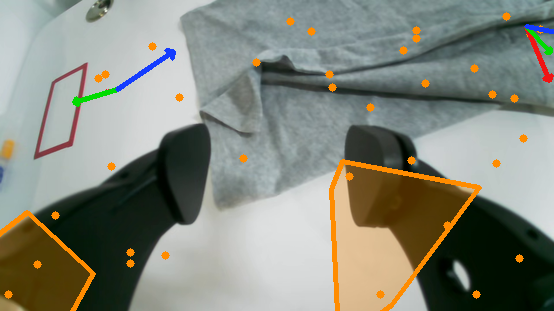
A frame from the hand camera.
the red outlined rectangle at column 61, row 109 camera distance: 40.2 centimeters.
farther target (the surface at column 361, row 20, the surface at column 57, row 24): The surface at column 57, row 24.
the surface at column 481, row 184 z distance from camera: 17.1 centimeters.
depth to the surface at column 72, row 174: 33.4 centimeters.
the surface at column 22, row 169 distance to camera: 38.6 centimeters.
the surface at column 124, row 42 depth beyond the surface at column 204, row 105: 11.9 centimeters.
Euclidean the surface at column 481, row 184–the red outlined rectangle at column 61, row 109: 58.6 centimeters.
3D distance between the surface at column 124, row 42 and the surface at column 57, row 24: 32.3 centimeters.
